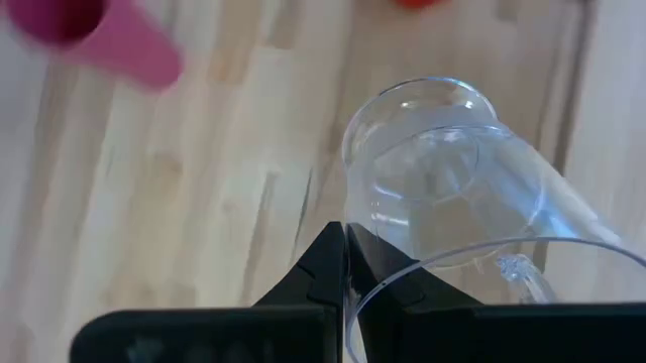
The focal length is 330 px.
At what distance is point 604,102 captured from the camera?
34.4 centimetres

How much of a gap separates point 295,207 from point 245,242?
2.51 inches

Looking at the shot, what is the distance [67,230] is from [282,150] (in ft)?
0.805

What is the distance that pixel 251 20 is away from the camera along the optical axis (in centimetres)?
34.7

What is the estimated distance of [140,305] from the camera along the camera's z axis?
0.345m

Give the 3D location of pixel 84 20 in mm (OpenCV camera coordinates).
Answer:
(-205, -139, 281)

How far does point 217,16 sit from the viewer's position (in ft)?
1.139

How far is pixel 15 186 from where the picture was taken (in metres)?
0.348

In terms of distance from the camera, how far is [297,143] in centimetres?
34.5

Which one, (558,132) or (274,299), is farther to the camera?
(558,132)

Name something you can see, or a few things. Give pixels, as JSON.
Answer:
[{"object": "glass cup", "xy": [455, 192]}]

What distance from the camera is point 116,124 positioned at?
347mm

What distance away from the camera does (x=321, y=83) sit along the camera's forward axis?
1.134 ft

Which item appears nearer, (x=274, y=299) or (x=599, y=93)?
(x=274, y=299)

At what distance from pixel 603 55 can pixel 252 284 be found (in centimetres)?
44.2

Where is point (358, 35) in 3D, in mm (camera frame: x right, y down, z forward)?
(39, -154, 346)

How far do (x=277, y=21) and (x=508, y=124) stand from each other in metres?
0.267
